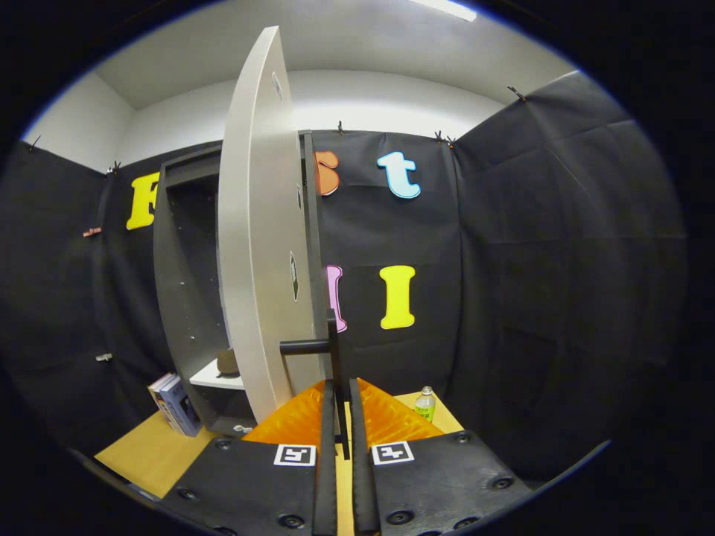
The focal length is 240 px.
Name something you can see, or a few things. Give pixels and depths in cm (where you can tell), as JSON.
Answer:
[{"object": "light wooden table", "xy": [151, 454]}, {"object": "strip light", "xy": [447, 7]}, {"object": "small bottle", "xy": [425, 403], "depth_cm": 57.1}]

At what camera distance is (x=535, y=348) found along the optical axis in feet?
2.15

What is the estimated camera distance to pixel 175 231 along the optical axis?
470 millimetres

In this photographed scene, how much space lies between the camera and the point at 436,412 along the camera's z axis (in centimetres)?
66.3

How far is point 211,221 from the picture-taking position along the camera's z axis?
2.139 feet

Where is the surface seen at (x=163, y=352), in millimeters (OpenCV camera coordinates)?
(-816, 405, 733)

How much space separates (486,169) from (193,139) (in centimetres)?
138.8

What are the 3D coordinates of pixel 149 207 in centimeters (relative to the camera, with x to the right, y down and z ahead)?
(-88.7, -31.8, 73.9)

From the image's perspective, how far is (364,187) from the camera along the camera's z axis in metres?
1.01

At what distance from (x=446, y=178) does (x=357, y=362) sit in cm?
109.4

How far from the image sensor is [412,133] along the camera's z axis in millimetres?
1102

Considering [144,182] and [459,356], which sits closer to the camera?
[144,182]

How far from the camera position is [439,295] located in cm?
107.8

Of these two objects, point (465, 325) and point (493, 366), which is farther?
point (465, 325)

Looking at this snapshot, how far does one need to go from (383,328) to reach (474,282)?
1.600ft

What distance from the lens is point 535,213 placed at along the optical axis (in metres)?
0.67

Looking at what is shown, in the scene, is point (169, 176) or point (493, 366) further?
point (493, 366)

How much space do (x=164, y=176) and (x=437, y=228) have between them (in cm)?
106.3
